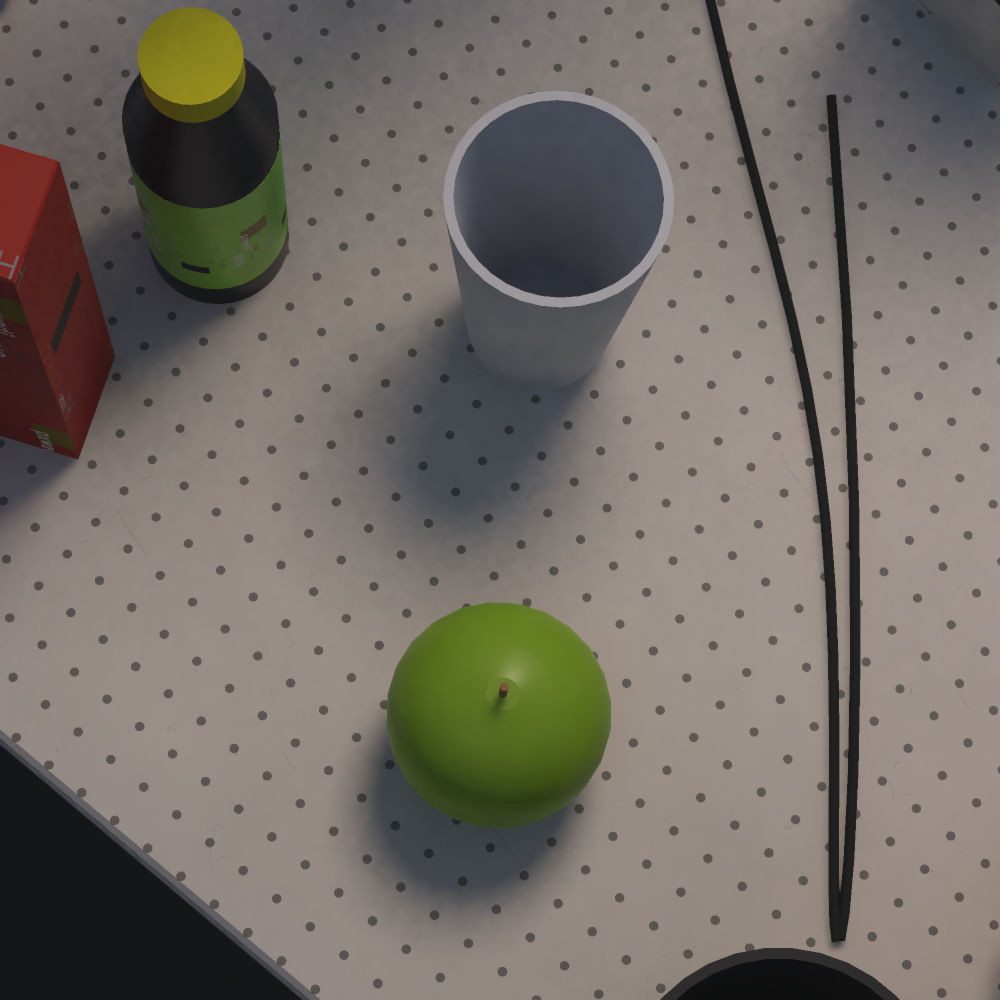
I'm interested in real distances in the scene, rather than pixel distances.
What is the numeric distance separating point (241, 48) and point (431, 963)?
0.289 m

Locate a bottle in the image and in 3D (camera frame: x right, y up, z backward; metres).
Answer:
(206, 159), at (-0.086, 0.100, -0.843)

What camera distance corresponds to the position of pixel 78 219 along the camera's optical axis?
958 mm

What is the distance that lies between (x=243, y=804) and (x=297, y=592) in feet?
0.232

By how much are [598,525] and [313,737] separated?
116 mm

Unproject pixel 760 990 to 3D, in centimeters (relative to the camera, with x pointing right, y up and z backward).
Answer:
(7.9, -14.9, -87.1)

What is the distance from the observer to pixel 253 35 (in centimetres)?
97.8

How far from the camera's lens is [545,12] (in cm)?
98.4

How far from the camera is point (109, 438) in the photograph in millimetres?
938

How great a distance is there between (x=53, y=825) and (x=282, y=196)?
947 millimetres

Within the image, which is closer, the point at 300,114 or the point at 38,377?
the point at 38,377

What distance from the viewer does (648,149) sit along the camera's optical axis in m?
0.852

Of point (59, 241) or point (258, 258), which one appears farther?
point (258, 258)

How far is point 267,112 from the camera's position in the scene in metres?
0.852

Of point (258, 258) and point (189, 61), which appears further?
point (258, 258)

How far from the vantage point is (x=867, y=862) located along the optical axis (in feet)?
2.989

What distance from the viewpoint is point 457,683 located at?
0.858 meters

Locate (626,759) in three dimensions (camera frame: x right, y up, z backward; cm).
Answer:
(4.0, -8.3, -91.7)
